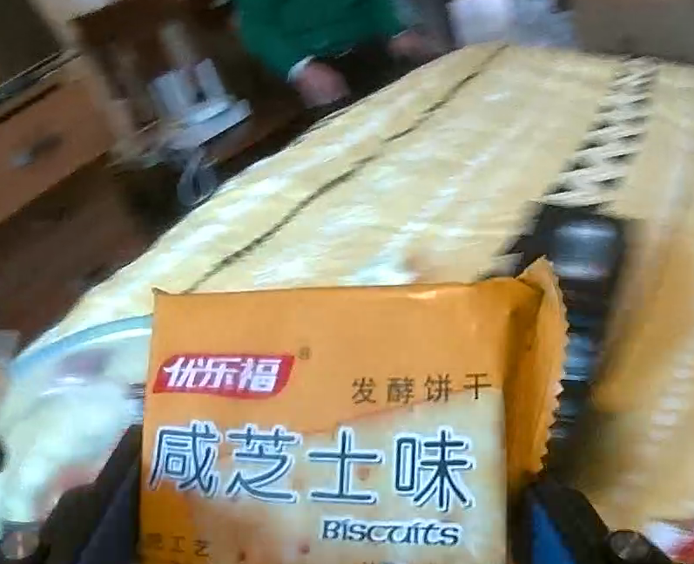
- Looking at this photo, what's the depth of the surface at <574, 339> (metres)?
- 0.280 m.
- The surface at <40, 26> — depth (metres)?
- 1.181 m.
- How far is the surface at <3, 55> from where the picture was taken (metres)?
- 1.109 m.
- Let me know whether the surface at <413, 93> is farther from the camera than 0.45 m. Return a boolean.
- True
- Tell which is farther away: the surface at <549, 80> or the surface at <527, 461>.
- The surface at <549, 80>.
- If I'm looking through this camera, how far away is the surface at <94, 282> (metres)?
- 1.265 m.
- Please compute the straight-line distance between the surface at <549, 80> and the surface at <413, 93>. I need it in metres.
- 0.284 m.
